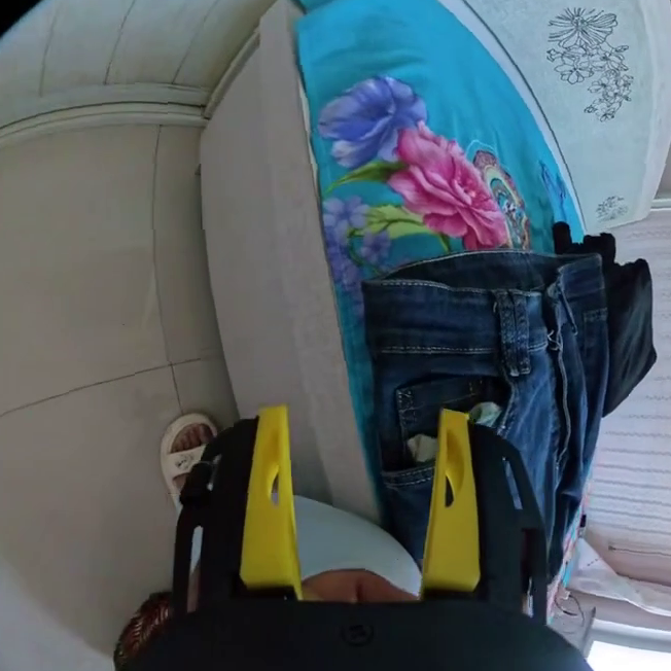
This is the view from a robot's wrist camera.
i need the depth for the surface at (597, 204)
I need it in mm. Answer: 1248 millimetres
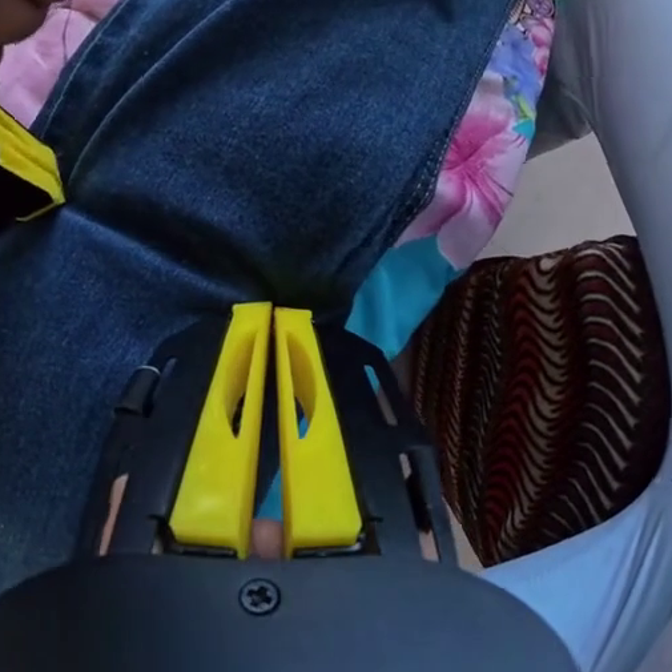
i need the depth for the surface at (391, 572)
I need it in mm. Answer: 55 millimetres
